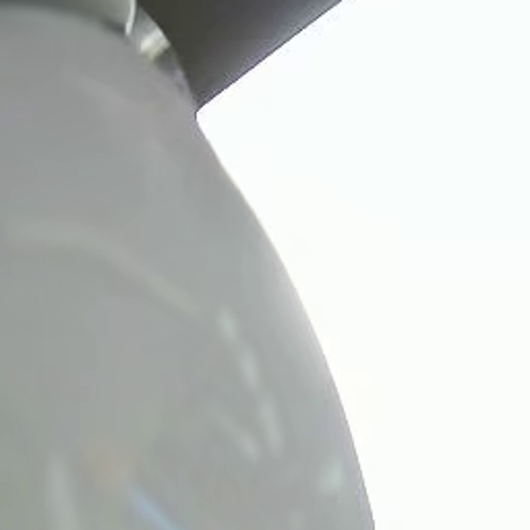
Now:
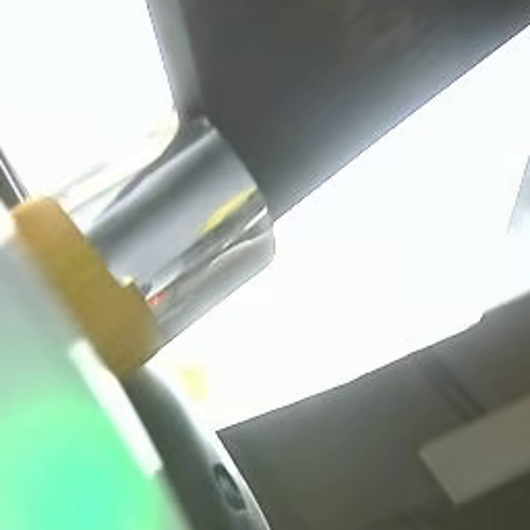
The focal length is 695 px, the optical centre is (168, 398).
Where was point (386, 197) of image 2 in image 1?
out of view
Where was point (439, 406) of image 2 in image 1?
out of view
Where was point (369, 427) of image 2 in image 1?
out of view
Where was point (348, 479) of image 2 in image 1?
out of view
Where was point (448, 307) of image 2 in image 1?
out of view
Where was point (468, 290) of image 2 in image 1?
out of view
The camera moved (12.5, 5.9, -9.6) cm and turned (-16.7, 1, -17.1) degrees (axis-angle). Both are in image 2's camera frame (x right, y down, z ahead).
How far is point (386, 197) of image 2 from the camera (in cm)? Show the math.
Same point in image 1: out of view, so can't triangulate
Depth ~ 58.9 cm
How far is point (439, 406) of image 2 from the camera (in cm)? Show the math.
Same point in image 1: out of view, so can't triangulate
Depth ~ 203.0 cm
